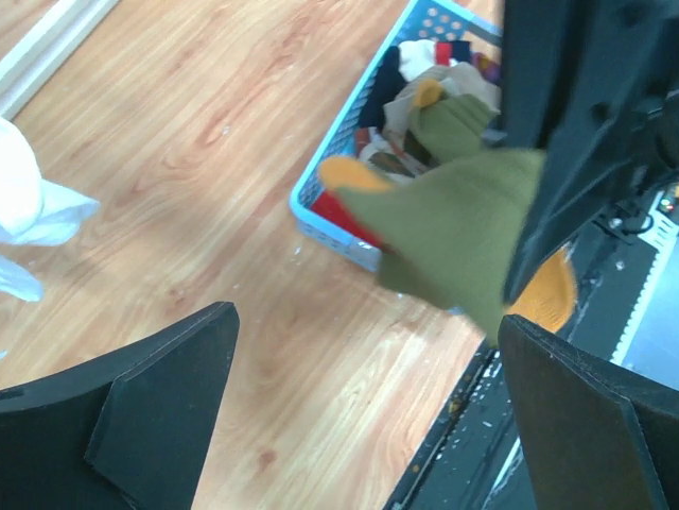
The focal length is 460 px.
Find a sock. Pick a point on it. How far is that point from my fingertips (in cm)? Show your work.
Where the fingertips would meet: pixel (365, 317), depth ~ 14.9 cm
Sock: pixel (388, 82), depth ~ 47.2 cm
Ahead = object depth - fingertip depth = 47.2 - 14.9 = 32.3 cm
Right of the fingertips ~ 2.3 cm
Down from the fingertips ~ -20.1 cm
Total distance = sqrt(ahead**2 + right**2 + down**2) = sqrt(32.3**2 + 2.3**2 + (-20.1)**2) = 38.1 cm
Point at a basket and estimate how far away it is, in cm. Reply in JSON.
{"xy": [417, 27], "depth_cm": 51.0}
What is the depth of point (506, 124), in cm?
18.5
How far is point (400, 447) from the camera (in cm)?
44.2
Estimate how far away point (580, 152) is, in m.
0.17
